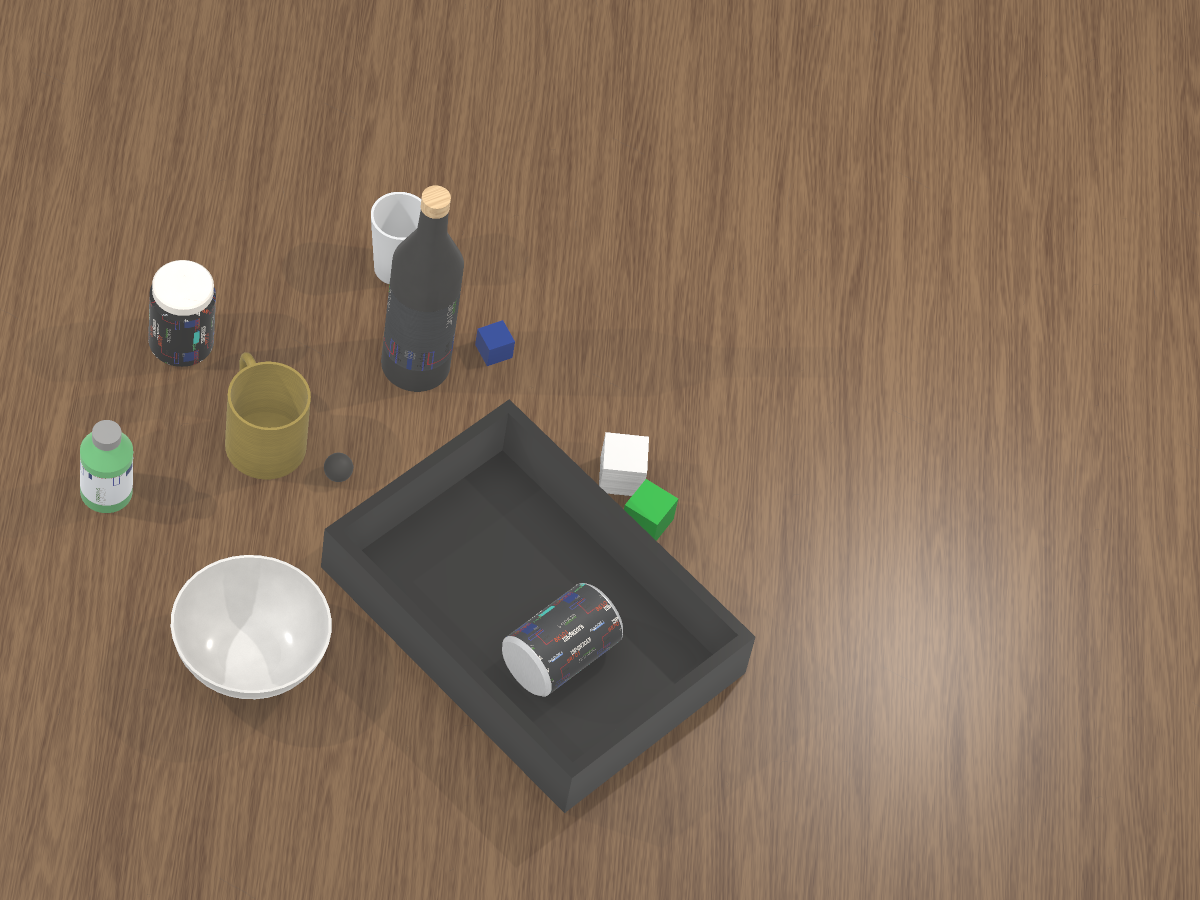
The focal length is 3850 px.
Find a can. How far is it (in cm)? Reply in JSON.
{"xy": [562, 639], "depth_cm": 395.4}
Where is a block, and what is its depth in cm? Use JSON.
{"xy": [623, 463], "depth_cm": 411.6}
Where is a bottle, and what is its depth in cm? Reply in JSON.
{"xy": [106, 468], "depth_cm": 399.9}
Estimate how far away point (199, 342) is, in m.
4.145
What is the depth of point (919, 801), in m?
3.982
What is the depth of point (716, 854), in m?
3.922
